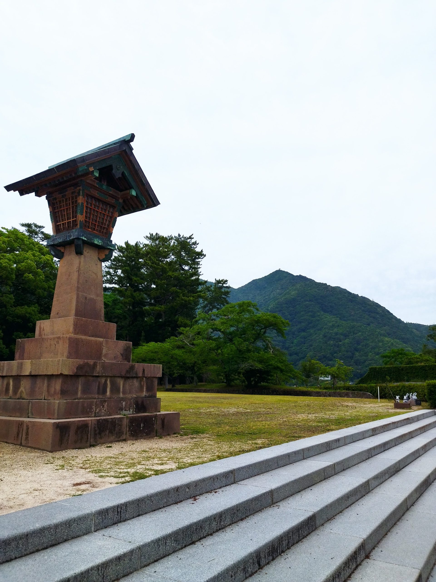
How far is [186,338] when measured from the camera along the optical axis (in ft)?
107

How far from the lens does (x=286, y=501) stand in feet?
11.8

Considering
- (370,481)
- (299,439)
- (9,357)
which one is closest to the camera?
(370,481)

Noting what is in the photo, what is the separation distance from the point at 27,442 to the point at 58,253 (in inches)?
130

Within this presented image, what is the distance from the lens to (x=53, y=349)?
6.14m

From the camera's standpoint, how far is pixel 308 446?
503 cm

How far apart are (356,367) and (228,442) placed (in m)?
51.0

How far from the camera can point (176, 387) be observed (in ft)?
108

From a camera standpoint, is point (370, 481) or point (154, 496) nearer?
point (154, 496)

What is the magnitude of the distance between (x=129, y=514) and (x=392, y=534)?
2367 mm

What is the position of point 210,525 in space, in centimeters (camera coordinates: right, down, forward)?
(-6, 171, 281)

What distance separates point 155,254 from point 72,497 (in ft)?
135

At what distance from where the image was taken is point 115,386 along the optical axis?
6332 mm

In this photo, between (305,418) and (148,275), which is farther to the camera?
(148,275)

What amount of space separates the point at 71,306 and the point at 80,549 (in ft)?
15.7

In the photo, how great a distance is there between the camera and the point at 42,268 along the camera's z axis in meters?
32.9

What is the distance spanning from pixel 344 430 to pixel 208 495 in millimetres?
4362

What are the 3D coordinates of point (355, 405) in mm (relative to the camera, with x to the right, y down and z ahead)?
(5669, 4708, 15828)

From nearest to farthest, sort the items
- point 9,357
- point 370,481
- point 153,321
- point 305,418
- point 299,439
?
point 370,481, point 299,439, point 305,418, point 9,357, point 153,321

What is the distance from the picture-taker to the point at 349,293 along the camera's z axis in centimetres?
7962

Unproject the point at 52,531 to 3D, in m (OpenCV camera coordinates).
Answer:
(-0.99, 1.44, 2.31)

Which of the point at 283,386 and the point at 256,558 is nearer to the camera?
the point at 256,558

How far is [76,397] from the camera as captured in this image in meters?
5.70
